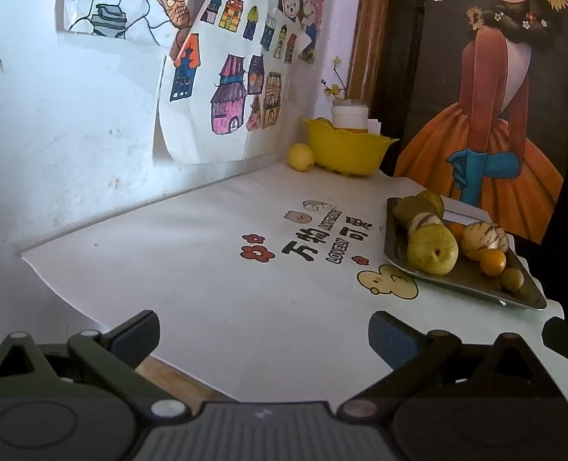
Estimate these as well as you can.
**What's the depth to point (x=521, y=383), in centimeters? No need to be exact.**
6 centimeters or so.

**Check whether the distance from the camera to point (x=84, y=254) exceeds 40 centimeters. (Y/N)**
N

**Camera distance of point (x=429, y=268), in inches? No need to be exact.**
I'd say 11 inches.

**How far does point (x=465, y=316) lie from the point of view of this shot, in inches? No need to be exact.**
Somewhere near 10 inches.

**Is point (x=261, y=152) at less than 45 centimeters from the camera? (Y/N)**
N

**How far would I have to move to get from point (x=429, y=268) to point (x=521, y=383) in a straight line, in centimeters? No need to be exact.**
About 24 centimeters apart.

